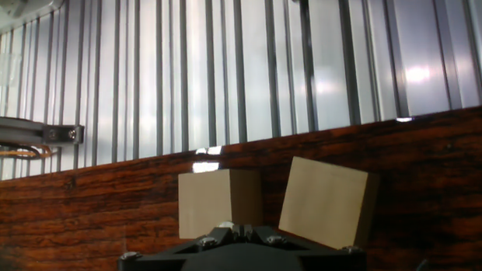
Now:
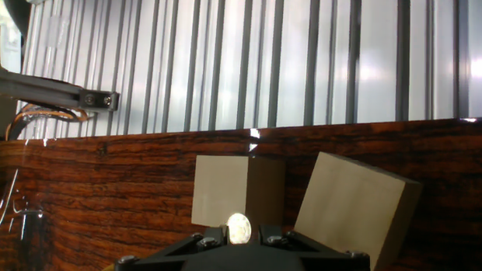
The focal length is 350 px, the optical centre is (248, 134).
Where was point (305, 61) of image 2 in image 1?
[267, 81]
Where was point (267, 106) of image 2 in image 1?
[236, 124]
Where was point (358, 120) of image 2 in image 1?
[319, 128]
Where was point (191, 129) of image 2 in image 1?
[164, 152]
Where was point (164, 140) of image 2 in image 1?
[137, 166]
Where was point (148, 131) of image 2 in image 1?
[118, 160]
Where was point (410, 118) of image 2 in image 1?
[362, 122]
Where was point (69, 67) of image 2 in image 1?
[25, 105]
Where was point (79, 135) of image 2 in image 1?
[43, 172]
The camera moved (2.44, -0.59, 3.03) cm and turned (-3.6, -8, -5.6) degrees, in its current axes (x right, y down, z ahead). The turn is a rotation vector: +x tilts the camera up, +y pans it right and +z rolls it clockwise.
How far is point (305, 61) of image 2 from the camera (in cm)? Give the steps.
Match in image 1: (267, 81)
Lens distortion: small
With the camera's turn undone = (267, 81) rotated by (3.6, 8, 5.6) degrees = (324, 62)
Disparity in x = 324 - 305 = 19 px
Pixels from centre = 324 - 248 = 76 px
Depth = (focal length · move right - pixels from centre · move ahead) / disparity = (350 · 2.44 - 76 · 3.03) / 19 = (854 - 230.28) / 19 = 623.72 / 19 = 32.8 cm
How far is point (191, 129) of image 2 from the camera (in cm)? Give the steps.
Match in image 1: (164, 152)
Lens distortion: small
With the camera's turn undone = (164, 152) rotated by (3.6, 8, 5.6) degrees = (214, 124)
Disparity in x = 214 - 191 = 23 px
Pixels from centre = 214 - 248 = -34 px
Depth = (focal length · move right - pixels from centre · move ahead) / disparity = (350 · 2.44 - (-34) · 3.03) / 23 = (854 - (-103.02)) / 23 = 957.02 / 23 = 41.6 cm
